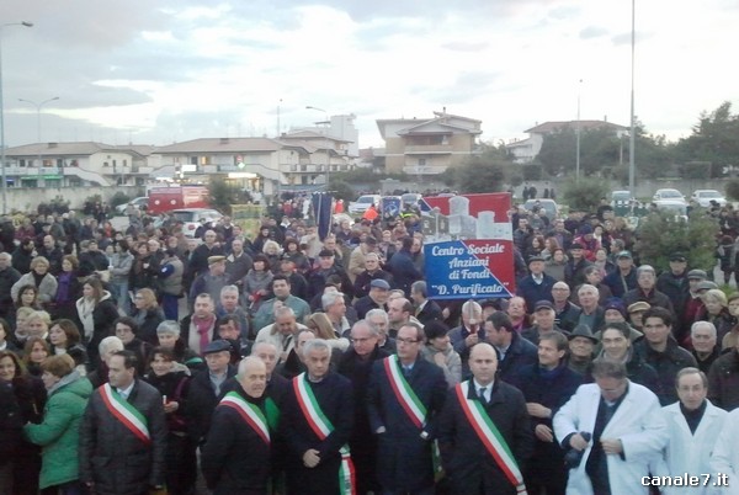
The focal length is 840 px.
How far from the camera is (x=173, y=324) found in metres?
7.11

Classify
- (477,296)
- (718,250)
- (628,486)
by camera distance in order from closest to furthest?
(628,486) → (477,296) → (718,250)

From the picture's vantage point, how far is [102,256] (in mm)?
13875

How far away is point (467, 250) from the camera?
8.02 m

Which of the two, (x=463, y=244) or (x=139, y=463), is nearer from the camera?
(x=139, y=463)

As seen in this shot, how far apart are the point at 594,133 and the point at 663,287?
6594 cm

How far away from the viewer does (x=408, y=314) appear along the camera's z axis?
25.5 feet

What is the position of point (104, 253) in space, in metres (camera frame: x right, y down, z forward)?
(-4.94, 0.10, 15.73)

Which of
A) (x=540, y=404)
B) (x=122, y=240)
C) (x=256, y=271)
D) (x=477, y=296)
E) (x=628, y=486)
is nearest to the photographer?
(x=628, y=486)

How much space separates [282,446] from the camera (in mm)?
5863

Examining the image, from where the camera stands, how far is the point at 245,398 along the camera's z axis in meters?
5.52

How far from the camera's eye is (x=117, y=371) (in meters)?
5.75

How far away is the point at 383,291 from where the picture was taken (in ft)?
31.0

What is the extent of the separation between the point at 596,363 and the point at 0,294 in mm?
9044

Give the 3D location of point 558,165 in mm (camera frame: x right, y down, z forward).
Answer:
(16823, -7288, 75125)

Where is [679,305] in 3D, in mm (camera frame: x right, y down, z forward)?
(3700, 699, 10086)

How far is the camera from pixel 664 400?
20.4ft

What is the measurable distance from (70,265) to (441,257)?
19.3 ft

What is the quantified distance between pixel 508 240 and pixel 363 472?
9.12 feet

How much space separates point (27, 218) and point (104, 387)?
21.0m

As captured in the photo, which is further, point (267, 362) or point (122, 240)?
point (122, 240)

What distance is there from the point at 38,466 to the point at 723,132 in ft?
206

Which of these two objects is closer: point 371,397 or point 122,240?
point 371,397
